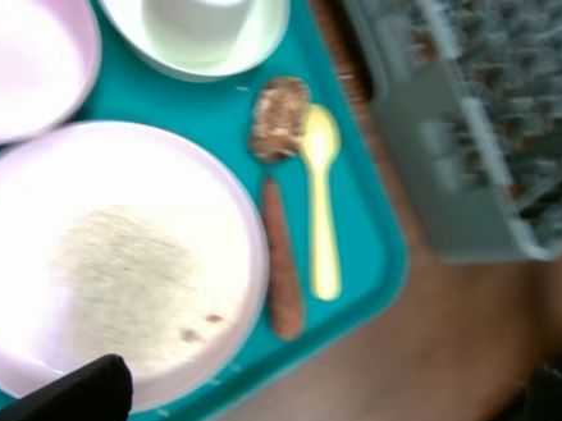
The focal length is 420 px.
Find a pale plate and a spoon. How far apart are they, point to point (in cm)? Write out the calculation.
Pale plate: pixel (100, 164), depth ~ 27.3 cm
Spoon: pixel (321, 136), depth ~ 33.5 cm
Gap in the image plane ~ 14.8 cm
Depth gap = 33.5 - 27.3 = 6.2 cm
Distance = sqrt(gap in the image plane**2 + depth gap**2) = sqrt(14.8**2 + 6.2**2) = 16.0 cm
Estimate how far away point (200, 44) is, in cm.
25.6
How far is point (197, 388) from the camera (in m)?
0.30
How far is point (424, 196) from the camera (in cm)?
36.5
